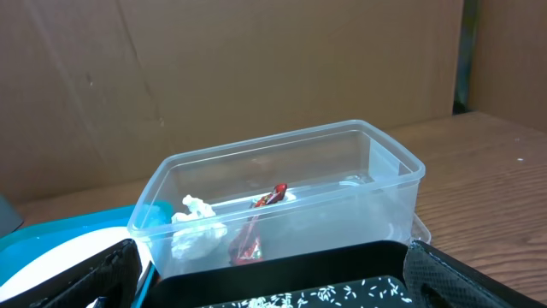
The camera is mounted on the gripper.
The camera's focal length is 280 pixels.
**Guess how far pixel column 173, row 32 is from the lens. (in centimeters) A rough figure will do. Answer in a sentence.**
The depth of pixel column 173, row 32 is 51 centimeters.

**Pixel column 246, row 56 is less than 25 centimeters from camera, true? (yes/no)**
No

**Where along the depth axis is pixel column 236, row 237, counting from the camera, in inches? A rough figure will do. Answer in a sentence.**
The depth of pixel column 236, row 237 is 11 inches.

